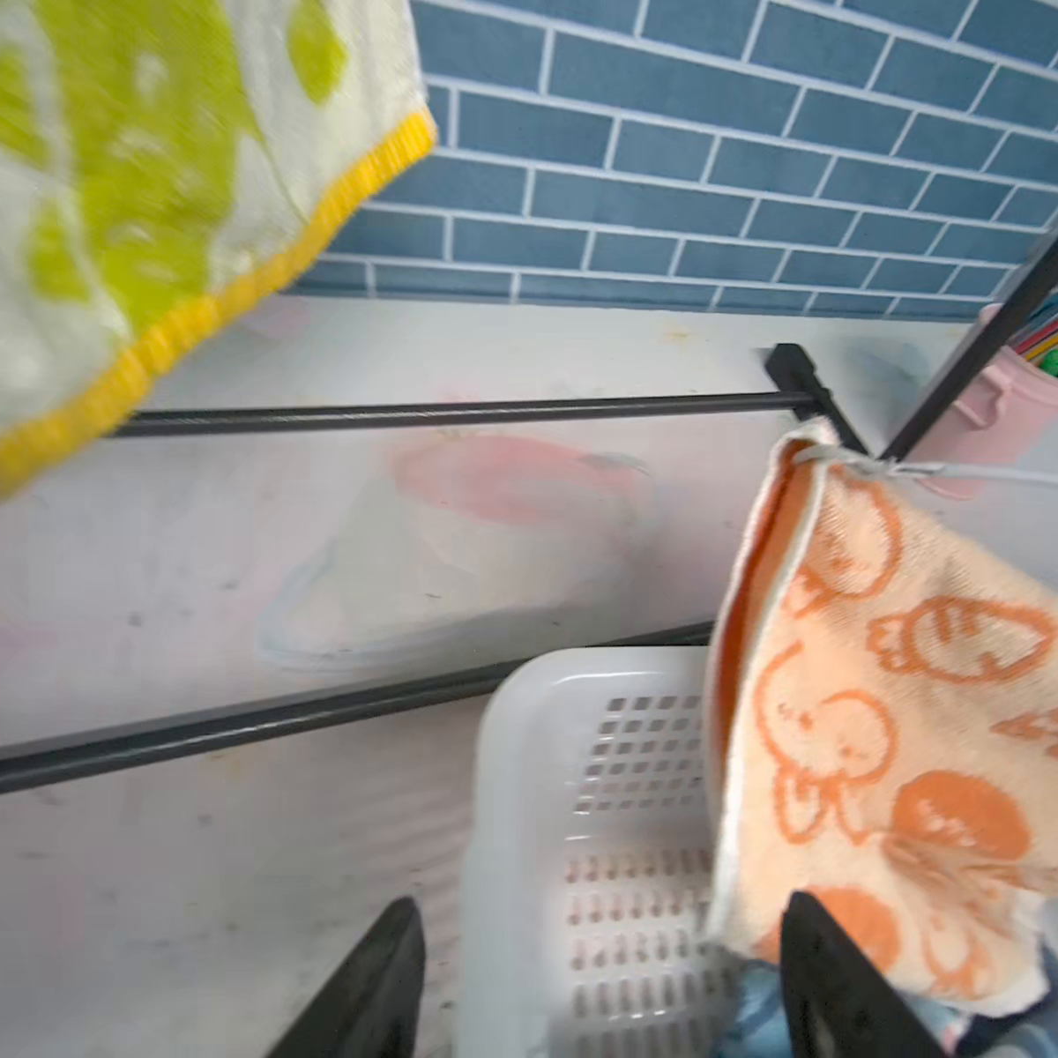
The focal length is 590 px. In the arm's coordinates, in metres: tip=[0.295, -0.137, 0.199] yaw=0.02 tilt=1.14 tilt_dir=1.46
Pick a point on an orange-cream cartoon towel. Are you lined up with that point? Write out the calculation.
Orange-cream cartoon towel: pixel (964, 762)
Where the gripper would land if lowered vertically: (522, 962)
Error right in the picture ≈ 0.150 m
Error up in the picture ≈ 0.058 m
Picture right, in the arm's axes = (cos(yaw), sin(yaw)) = (cos(0.02), sin(0.02)) = (1.000, 0.020)
Picture up, in the arm's axes = (-sin(yaw), cos(yaw)) = (-0.020, 1.000)
Move = error right · picture right + error up · picture up = 0.150 · (1.000, 0.020) + 0.058 · (-0.020, 1.000) = (0.149, 0.061) m
Target = tip + move = (0.295, -0.137) + (0.149, 0.061) = (0.444, -0.076) m
Length of the move = √(0.149² + 0.061²) = 0.161 m
Lined up (within 0.02 m)? 0.161 ≥ 0.02, so no
